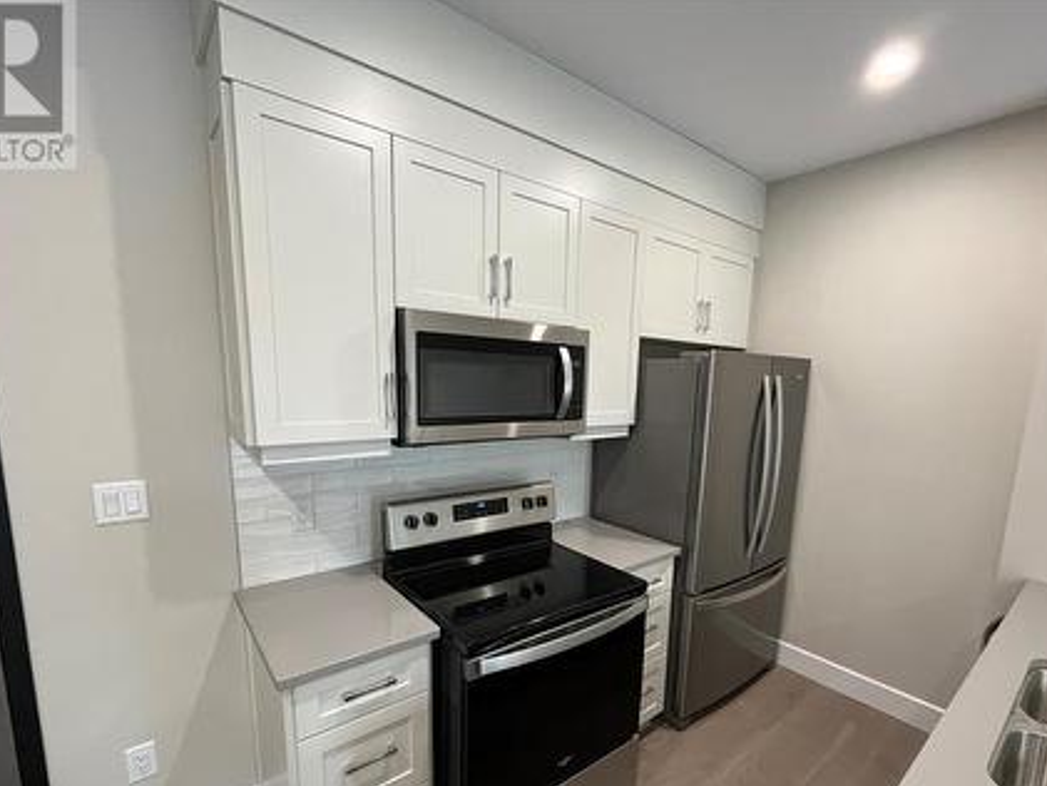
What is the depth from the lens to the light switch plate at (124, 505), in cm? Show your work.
Edge pixels: (92, 501), (148, 501)
Physical span across the view: about 15.6 cm
Span in the image = 148 - 92 = 56 px
Focal length: about 510 px
Depth = focal length * physical span / span in the image = 510 * 15.6 / 56 = 142.1 cm
